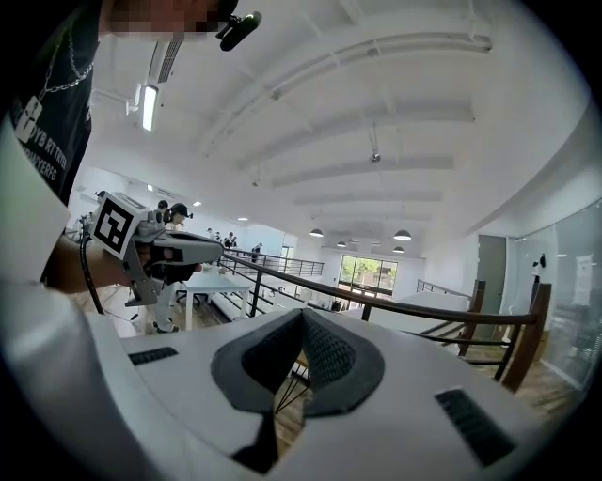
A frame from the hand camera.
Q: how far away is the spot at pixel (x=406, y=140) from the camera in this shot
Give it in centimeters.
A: 215.6 cm
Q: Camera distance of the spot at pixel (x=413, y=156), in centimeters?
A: 249.3 cm
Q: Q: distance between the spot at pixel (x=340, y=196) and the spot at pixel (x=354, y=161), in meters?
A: 2.050 m
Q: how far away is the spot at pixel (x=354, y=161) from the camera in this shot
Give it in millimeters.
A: 3307 mm
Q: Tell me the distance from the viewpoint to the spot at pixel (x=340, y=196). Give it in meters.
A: 5.314 m
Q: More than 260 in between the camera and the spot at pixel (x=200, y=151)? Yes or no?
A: No
